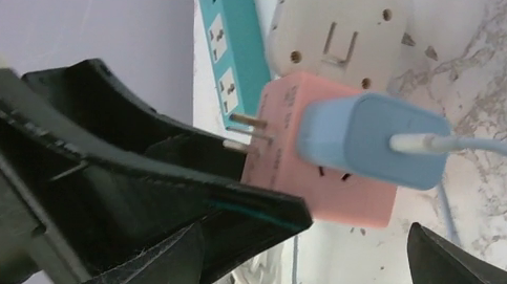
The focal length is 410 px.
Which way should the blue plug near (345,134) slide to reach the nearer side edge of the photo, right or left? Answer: Right
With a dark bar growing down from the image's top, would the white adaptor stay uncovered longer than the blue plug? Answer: No
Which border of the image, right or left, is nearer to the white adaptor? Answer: Right
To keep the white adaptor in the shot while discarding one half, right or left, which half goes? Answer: Left
